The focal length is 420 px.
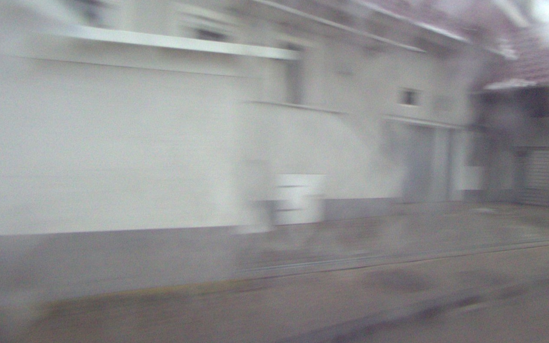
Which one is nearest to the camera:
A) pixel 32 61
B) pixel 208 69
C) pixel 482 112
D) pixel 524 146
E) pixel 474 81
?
pixel 32 61

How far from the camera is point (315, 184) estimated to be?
825cm

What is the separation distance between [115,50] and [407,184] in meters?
9.32

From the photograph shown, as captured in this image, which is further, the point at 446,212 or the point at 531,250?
the point at 446,212

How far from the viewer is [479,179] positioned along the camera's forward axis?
13430mm

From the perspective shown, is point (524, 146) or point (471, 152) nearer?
point (471, 152)

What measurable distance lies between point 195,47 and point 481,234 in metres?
5.87

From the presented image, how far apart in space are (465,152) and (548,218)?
386cm

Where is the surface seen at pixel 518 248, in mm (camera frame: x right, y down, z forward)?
(3998, 1219, 6532)

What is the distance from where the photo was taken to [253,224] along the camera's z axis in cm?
712

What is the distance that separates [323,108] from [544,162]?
9.02 metres

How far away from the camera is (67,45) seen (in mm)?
4040

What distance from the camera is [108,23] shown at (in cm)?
403

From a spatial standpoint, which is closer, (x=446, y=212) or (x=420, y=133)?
(x=446, y=212)

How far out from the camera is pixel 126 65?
4237mm

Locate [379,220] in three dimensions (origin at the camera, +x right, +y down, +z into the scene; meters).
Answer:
(2.09, 0.93, 8.21)

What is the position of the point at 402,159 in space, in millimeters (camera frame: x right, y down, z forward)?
(3605, -309, 11567)

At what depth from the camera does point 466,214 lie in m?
9.33

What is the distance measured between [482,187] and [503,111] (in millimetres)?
2754

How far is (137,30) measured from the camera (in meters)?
4.12

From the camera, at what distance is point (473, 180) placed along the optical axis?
43.5ft

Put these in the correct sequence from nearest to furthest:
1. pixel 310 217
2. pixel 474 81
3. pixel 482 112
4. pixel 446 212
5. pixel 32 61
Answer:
pixel 32 61 < pixel 310 217 < pixel 446 212 < pixel 474 81 < pixel 482 112

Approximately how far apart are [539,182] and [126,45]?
13.3 metres
